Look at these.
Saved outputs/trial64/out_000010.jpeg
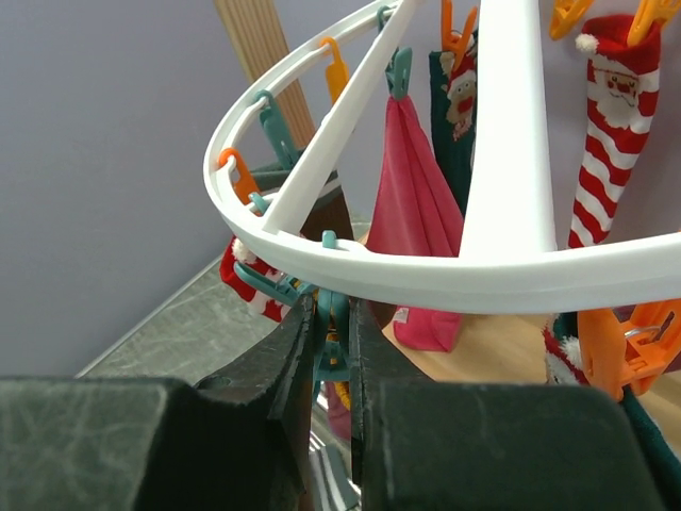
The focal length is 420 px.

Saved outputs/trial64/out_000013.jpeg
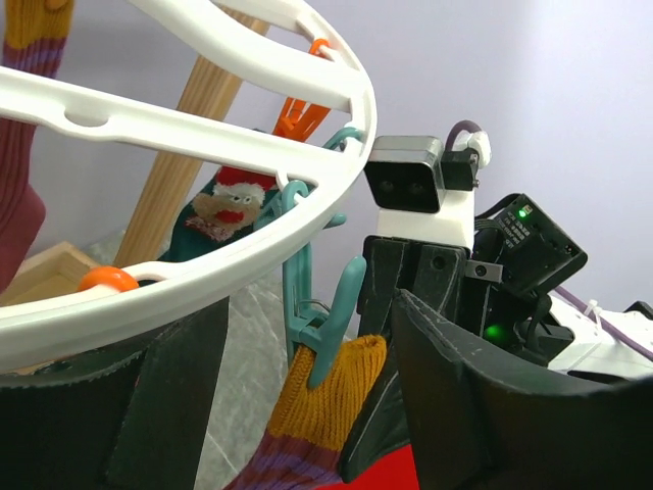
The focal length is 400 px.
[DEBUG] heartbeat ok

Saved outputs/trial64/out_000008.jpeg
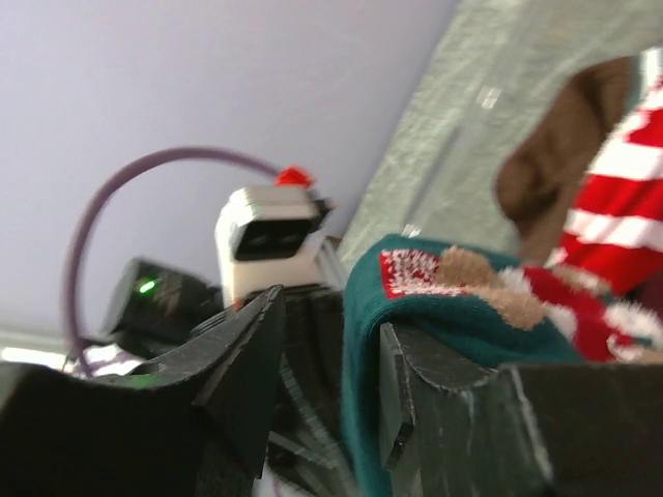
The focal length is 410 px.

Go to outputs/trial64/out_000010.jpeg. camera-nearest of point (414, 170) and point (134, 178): Point (414, 170)
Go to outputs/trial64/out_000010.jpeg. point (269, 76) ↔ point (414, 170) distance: 0.184 meters
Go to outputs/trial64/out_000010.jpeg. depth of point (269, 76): 0.277 meters
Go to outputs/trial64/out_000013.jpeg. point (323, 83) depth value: 0.193 meters
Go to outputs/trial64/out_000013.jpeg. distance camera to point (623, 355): 0.375 meters
